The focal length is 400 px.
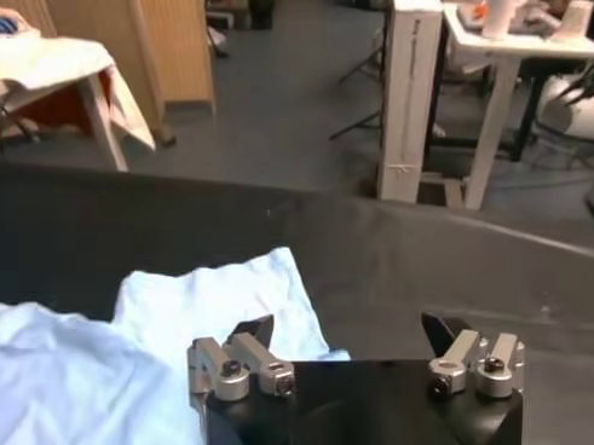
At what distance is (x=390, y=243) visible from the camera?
0.397 meters

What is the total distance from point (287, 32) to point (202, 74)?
229.9 cm

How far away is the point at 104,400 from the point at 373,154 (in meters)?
2.058

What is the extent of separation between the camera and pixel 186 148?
2.313 meters

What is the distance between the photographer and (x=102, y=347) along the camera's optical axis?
1.024 feet

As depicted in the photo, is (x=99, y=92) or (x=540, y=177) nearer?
(x=99, y=92)

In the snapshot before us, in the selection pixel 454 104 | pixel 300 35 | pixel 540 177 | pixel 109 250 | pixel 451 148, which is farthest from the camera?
pixel 300 35

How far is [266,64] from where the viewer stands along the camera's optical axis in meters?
3.522

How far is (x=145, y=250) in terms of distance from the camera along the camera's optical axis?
408 mm

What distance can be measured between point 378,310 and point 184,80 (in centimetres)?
248.4

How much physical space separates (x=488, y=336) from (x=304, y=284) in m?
0.160

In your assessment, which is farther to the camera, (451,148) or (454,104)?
(454,104)

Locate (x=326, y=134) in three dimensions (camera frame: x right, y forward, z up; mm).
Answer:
(178, 2396, 525)

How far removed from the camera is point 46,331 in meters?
0.334

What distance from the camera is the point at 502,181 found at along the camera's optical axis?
188.7 cm

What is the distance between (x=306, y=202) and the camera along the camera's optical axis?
45.9 centimetres

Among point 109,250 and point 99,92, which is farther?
point 99,92

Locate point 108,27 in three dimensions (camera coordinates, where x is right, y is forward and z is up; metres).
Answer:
(-0.903, 1.998, 0.938)

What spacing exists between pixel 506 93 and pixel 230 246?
43.28 inches

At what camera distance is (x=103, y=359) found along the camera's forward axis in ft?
1.018

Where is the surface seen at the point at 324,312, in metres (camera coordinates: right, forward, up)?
(0.024, 0.335, -0.076)

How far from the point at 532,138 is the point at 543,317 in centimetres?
230.7

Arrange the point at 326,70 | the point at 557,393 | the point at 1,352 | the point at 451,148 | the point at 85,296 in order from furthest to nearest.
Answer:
the point at 326,70 > the point at 451,148 > the point at 85,296 > the point at 1,352 > the point at 557,393
